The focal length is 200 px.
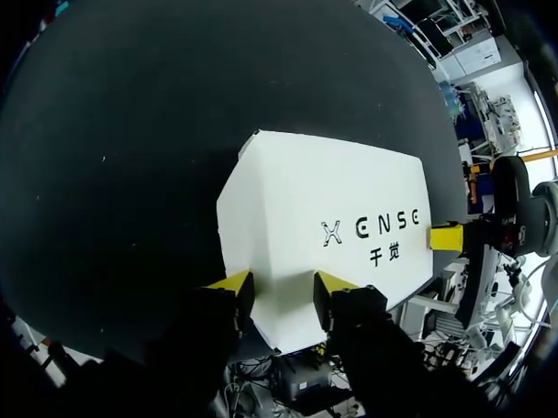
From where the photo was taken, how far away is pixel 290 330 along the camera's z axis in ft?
0.336

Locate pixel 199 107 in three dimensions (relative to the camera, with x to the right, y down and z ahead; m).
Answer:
(-0.065, -0.081, 0.132)

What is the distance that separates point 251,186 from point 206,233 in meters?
0.054

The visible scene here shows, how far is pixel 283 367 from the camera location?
717mm

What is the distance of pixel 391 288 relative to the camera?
0.137 m

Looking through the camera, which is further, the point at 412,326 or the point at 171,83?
the point at 412,326

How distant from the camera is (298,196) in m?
0.109

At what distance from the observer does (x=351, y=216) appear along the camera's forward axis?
0.123 meters

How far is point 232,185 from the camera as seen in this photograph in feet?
0.394

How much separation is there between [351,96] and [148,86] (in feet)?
0.723

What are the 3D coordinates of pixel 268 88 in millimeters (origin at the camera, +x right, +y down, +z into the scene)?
(-11, -112, 155)

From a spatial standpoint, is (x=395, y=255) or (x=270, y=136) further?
(x=395, y=255)

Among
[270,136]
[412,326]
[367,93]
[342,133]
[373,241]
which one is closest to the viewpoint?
[270,136]

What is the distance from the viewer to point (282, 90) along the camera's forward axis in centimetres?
16.0

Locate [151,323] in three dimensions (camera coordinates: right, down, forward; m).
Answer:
(-0.101, 0.091, 0.109)

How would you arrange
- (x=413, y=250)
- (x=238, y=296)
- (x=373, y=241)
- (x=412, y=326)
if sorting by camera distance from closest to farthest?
(x=238, y=296) < (x=373, y=241) < (x=413, y=250) < (x=412, y=326)

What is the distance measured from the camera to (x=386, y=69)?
9.52 inches

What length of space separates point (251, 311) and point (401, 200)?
15.2 cm

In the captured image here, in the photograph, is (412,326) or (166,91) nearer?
(166,91)

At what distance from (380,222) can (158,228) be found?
165mm

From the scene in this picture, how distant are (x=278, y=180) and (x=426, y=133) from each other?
347 millimetres

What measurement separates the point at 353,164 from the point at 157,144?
14.7 centimetres

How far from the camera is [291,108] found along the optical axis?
0.162 meters
